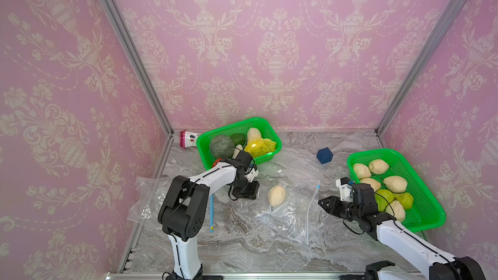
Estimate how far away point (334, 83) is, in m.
1.024
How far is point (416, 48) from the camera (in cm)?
89.8
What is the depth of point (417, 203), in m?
0.920
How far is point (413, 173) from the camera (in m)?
0.945
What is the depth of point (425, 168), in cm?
92.7
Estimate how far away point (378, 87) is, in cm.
104.7
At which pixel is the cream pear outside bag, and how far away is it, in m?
(362, 172), 0.985 m
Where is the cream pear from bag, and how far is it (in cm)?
(394, 183), 94.3 cm
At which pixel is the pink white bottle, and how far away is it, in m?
(187, 139), 1.094 m
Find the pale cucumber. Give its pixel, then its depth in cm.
(237, 151), 107.5 cm
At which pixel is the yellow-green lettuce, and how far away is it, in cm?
(257, 148), 102.2 cm
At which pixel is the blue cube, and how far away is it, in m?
(324, 155), 1.056 m
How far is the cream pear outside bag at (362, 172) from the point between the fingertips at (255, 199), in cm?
49.2
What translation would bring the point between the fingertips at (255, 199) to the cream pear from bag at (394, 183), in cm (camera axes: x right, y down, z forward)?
59.5, -6.4, 0.5
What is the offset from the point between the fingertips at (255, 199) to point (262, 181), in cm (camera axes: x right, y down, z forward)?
2.6, -6.2, 8.4
